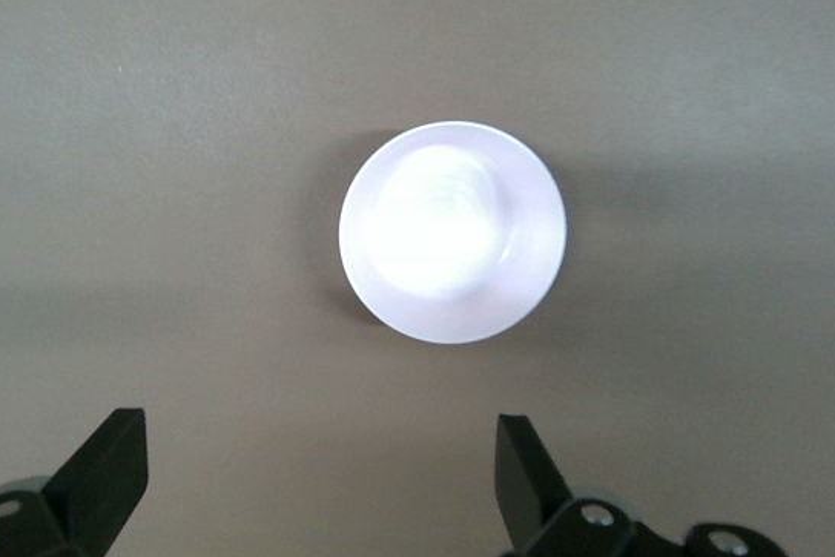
Q1. How far forward of the tool tip is the white bowl at 452,232, along the tool axis?
(1) 26 mm
(2) 100 mm
(3) 51 mm
(4) 197 mm
A1. (4) 197 mm

Q2. Which way and how far, horizontally and vertically, to line the fingers up with the white bowl at 452,232?
(1) left: 65 mm, then up: 39 mm
(2) right: 65 mm, then up: 39 mm
(3) left: 65 mm, then down: 39 mm
(4) right: 65 mm, then down: 39 mm
A2. (2) right: 65 mm, then up: 39 mm

